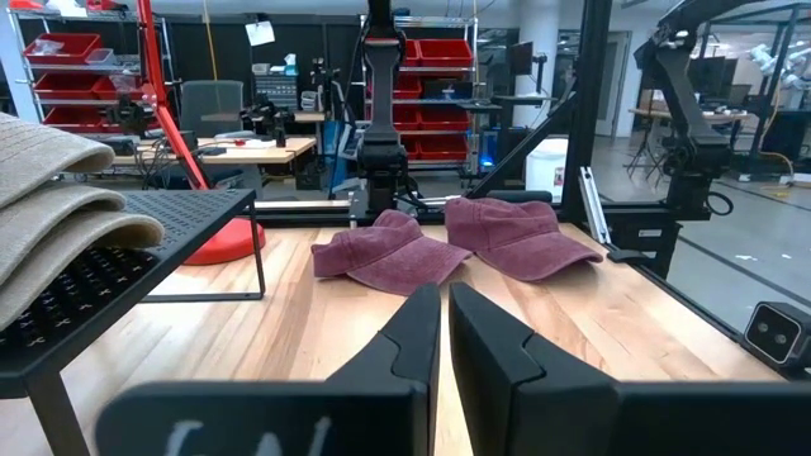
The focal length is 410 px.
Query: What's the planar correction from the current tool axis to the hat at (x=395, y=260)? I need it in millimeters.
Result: Left: 28 mm, down: 160 mm.
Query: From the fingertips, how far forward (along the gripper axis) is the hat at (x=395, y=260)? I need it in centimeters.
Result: Approx. 39.1 cm.
